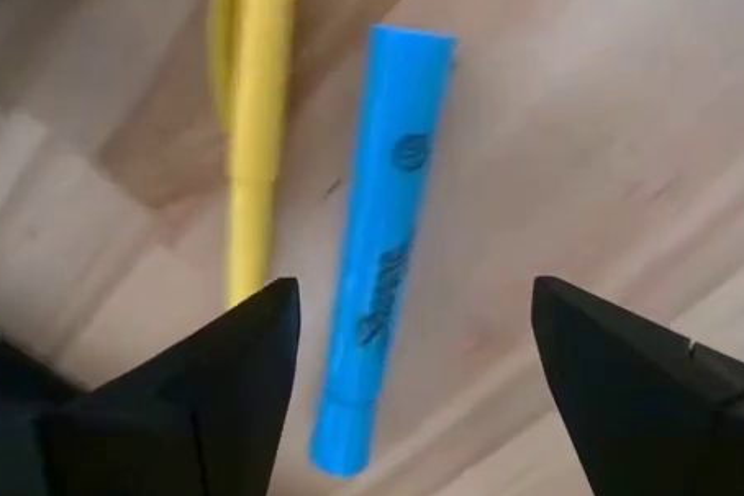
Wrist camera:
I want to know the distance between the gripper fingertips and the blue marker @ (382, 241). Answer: roughly 1.9 centimeters
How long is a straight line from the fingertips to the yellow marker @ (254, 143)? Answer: roughly 5.3 centimeters
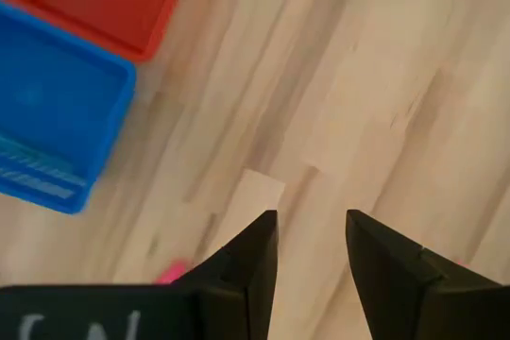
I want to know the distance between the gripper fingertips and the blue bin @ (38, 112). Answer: roughly 26.0 centimeters
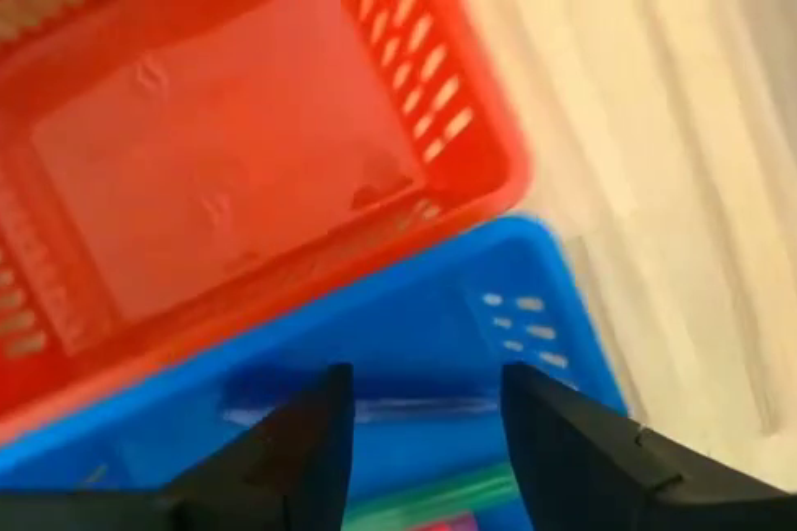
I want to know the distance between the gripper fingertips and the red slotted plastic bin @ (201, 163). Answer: roughly 9.9 centimeters
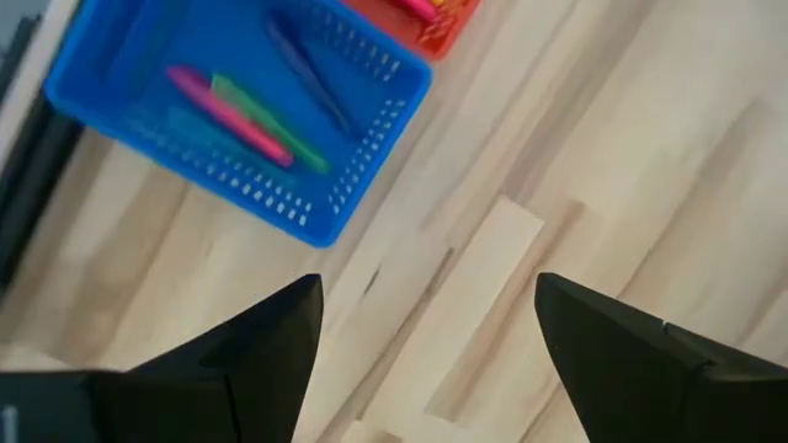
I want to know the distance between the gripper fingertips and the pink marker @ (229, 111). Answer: roughly 18.7 centimeters
